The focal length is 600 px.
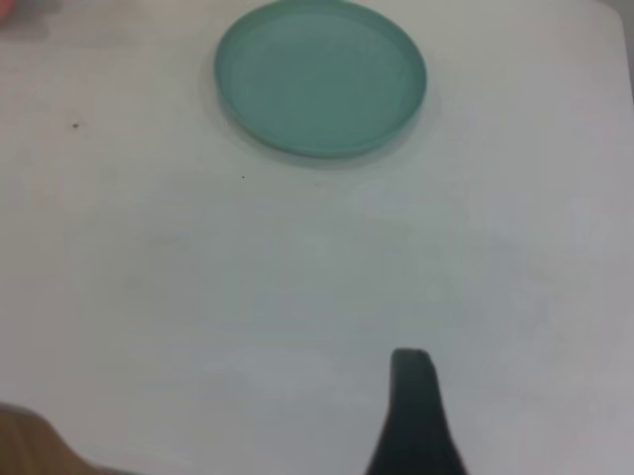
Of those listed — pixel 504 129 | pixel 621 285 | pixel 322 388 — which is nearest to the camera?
pixel 322 388

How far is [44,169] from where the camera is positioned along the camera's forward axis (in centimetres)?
52.2

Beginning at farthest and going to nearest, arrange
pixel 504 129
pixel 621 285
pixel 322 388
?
pixel 504 129
pixel 621 285
pixel 322 388

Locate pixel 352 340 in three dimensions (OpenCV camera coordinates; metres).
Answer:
(0.031, 0.075, 0.460)

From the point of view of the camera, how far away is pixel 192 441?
1.352 feet

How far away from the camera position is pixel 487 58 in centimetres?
64.0

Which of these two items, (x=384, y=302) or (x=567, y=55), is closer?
(x=384, y=302)

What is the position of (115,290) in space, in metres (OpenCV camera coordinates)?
(-0.151, 0.037, 0.467)

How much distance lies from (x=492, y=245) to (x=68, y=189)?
0.363 m

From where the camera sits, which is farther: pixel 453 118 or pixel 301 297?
pixel 453 118

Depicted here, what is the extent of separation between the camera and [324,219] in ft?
1.699

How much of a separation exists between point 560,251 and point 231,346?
28.9 centimetres

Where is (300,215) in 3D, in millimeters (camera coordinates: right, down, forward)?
(-9, -24, 519)

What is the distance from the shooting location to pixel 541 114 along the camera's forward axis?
0.604 m

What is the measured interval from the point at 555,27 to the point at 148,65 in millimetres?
444

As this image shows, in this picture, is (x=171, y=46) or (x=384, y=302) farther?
(x=171, y=46)

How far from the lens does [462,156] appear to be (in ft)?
1.859

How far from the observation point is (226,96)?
1.858ft

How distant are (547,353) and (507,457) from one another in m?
0.090

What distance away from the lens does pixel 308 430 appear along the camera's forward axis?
422mm

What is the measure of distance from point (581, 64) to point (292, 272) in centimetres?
40.4

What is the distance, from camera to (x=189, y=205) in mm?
515

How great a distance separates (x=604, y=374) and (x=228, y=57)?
1.422ft
